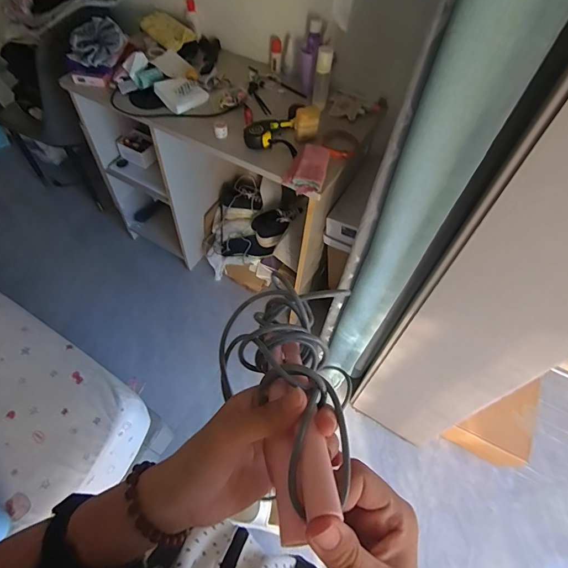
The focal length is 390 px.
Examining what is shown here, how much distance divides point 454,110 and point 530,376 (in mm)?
548

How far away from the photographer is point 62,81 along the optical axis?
1.100 metres

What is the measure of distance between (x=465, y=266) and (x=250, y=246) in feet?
3.115

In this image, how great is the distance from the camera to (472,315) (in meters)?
0.757

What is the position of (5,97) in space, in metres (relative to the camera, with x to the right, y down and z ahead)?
(-1.312, -0.880, 1.746)

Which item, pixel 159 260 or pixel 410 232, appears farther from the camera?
pixel 159 260

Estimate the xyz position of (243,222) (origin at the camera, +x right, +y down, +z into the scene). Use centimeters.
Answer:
(-16.4, -24.7, 153.2)

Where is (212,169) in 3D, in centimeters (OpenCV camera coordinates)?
(-26.4, -42.1, 140.1)

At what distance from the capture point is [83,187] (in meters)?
1.803

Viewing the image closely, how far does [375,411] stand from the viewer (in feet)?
4.408

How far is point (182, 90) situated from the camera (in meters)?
1.048

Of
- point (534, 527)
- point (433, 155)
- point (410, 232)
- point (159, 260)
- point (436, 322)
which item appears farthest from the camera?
point (159, 260)

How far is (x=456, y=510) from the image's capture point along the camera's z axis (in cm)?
125.3

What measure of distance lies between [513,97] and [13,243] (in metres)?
2.043

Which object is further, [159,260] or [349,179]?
[159,260]

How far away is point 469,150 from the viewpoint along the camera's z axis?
0.573 m

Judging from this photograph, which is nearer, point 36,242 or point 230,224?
point 230,224

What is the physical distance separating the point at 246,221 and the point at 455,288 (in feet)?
3.180

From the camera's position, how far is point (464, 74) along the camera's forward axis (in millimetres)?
503

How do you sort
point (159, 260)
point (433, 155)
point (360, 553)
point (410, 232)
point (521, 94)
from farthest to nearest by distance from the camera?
point (159, 260) > point (410, 232) > point (433, 155) > point (521, 94) > point (360, 553)

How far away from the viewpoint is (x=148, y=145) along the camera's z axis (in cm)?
135.4

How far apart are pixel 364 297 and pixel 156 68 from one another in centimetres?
87.0

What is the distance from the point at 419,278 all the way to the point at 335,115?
1.709ft
